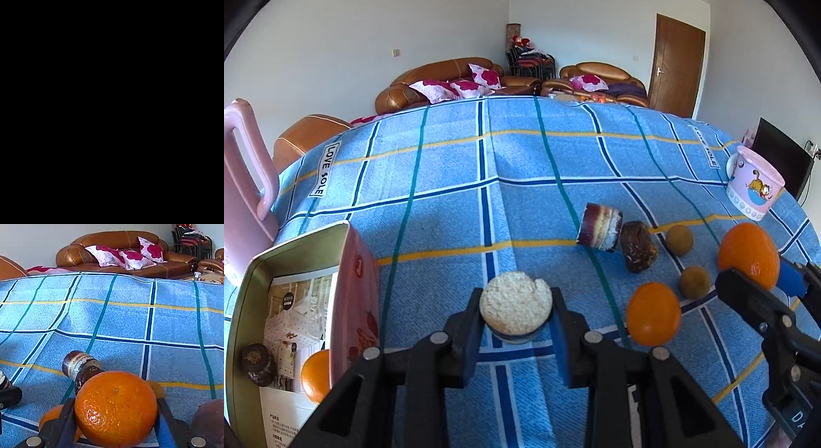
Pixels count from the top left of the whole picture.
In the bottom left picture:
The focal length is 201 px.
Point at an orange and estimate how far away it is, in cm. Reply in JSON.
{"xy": [116, 408], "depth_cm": 9.8}
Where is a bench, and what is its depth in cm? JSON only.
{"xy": [177, 338], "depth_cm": 28.0}
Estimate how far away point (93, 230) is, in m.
2.504
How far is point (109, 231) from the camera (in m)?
2.681
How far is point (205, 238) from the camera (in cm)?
310.9
